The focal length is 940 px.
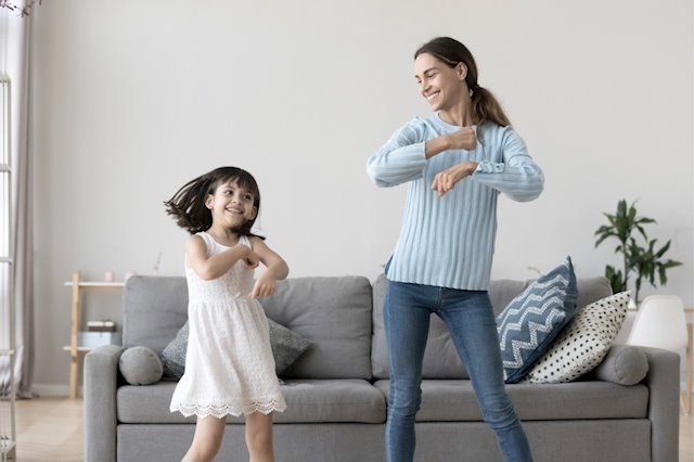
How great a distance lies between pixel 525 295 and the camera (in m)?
3.67

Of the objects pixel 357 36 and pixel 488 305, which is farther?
pixel 357 36

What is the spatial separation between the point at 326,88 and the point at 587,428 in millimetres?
3347

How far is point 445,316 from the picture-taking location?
2562mm

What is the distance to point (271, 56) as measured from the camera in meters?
6.08

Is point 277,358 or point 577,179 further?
point 577,179

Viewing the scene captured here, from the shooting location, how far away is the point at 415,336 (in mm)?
2529

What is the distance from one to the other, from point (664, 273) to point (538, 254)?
30.8 inches

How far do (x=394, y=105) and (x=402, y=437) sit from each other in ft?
12.4

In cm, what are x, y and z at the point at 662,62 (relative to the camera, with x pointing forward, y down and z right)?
(614, -110, 206)

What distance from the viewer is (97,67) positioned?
6.03m

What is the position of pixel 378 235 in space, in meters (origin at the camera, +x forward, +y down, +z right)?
(6.06, 0.03, 0.21)

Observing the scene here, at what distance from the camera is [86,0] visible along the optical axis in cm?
603

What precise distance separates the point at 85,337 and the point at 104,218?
2.52 feet

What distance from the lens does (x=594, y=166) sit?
6.12 metres

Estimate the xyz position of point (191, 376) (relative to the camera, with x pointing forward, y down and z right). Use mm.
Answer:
(2613, 406, -433)

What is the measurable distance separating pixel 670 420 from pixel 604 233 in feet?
8.81

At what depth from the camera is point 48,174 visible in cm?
597

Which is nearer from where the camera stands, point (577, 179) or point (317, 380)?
point (317, 380)

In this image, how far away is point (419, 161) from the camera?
7.97 feet

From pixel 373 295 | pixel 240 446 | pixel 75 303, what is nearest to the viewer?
pixel 240 446

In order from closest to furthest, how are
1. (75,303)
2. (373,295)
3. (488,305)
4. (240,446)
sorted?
1. (488,305)
2. (240,446)
3. (373,295)
4. (75,303)

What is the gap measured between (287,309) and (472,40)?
295 cm
